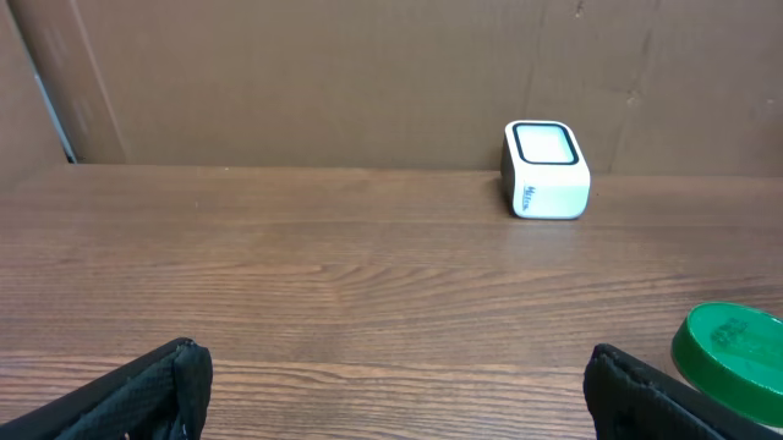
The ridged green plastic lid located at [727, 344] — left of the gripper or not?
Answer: No
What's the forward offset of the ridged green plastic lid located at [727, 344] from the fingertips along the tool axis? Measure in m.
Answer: 0.092 meters
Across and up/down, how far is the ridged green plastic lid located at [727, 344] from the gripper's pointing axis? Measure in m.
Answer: Right: 0.182 meters and down: 0.081 meters
